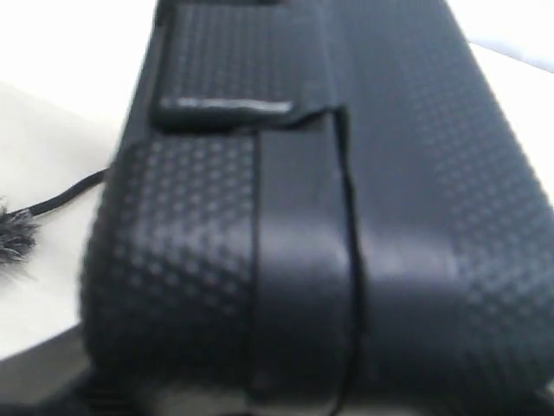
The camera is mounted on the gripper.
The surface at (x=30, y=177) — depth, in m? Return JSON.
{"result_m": 0.309}
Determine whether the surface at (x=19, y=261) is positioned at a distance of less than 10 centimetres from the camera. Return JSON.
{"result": false}
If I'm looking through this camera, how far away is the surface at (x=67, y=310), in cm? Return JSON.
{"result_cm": 25.6}
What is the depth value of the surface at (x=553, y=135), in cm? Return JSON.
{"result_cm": 43.4}
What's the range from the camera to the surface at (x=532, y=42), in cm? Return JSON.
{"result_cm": 50.3}
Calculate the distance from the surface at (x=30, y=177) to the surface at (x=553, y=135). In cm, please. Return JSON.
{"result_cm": 47.5}
